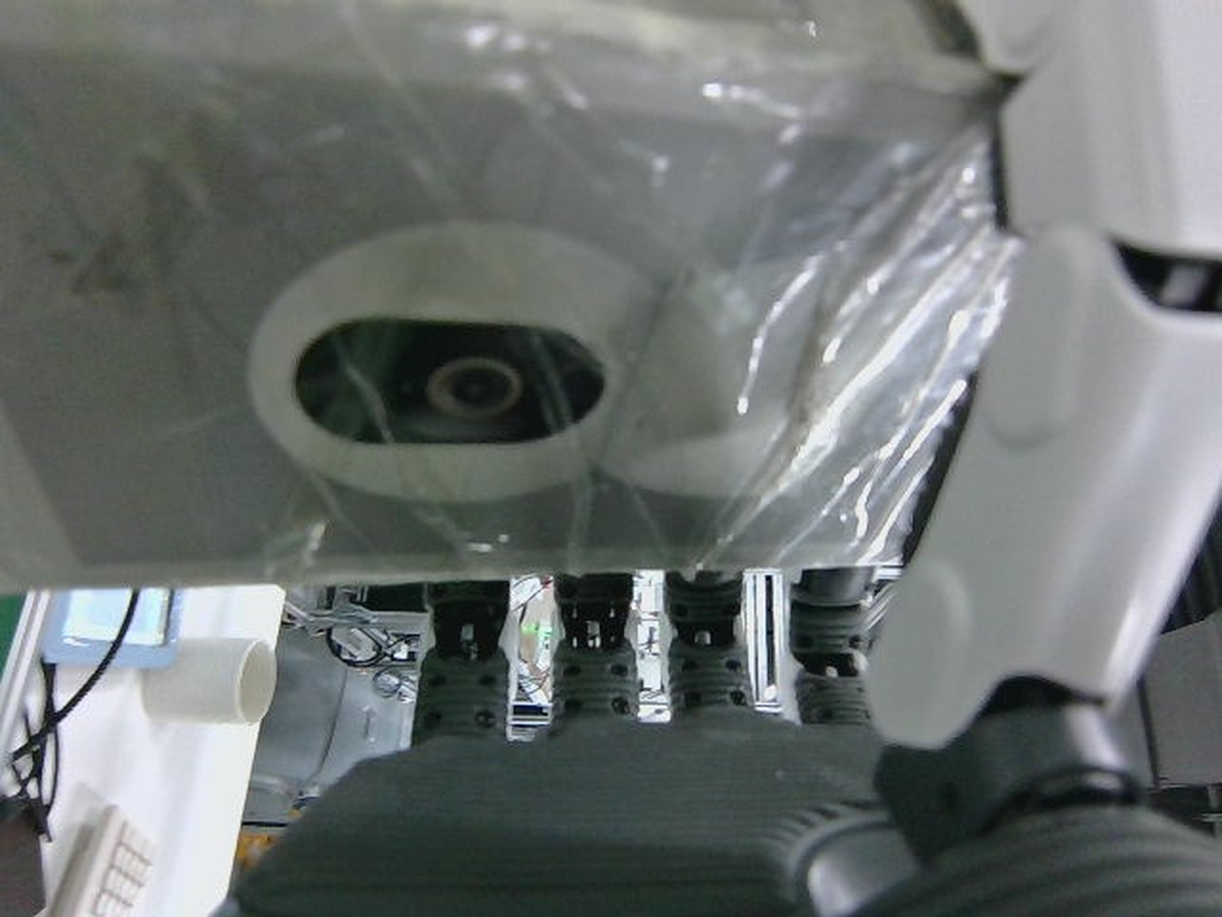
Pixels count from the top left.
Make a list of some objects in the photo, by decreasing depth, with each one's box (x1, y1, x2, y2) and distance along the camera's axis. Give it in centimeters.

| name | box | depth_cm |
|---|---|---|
| white paper roll | [141, 638, 277, 724] | 83.1 |
| white keyboard | [48, 806, 155, 917] | 74.4 |
| white paper roll | [248, 222, 655, 502] | 9.6 |

